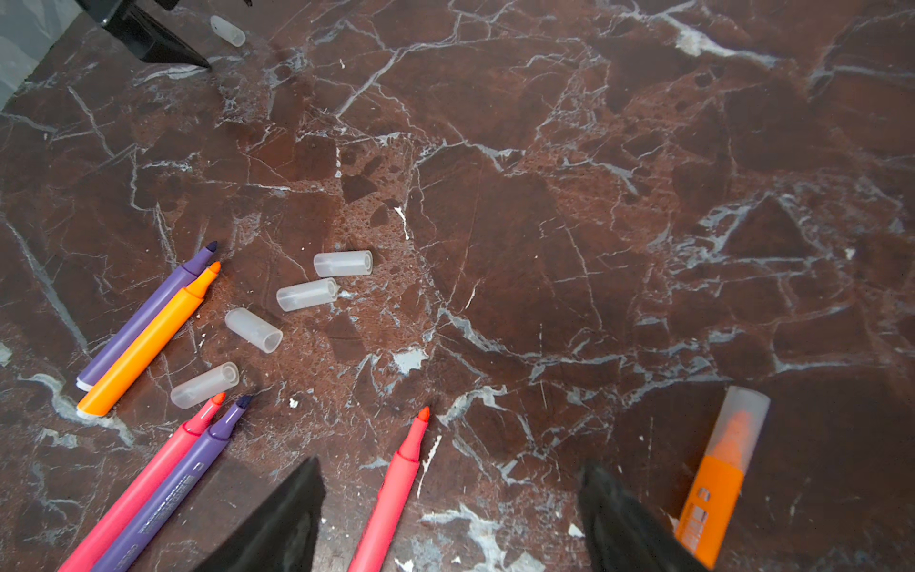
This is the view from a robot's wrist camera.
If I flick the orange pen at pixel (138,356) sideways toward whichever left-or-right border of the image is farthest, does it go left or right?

right

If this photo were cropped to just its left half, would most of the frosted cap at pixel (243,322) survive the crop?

yes

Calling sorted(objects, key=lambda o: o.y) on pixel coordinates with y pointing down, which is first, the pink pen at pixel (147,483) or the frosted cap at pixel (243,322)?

the frosted cap

